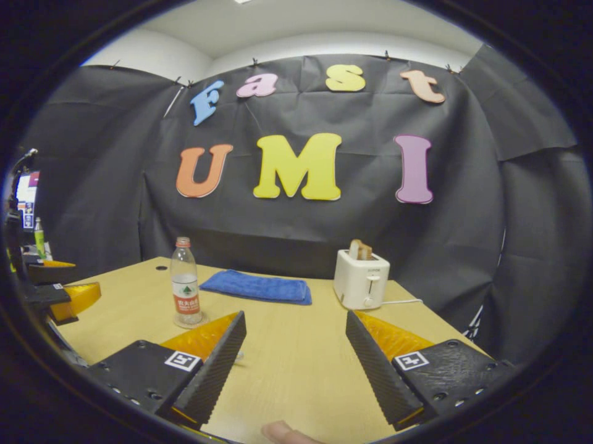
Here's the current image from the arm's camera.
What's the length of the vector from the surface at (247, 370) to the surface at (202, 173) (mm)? 980
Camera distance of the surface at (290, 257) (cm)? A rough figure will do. 85
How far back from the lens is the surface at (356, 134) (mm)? 761
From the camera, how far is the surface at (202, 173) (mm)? 942
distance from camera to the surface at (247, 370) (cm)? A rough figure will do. 26
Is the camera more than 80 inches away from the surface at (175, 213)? no
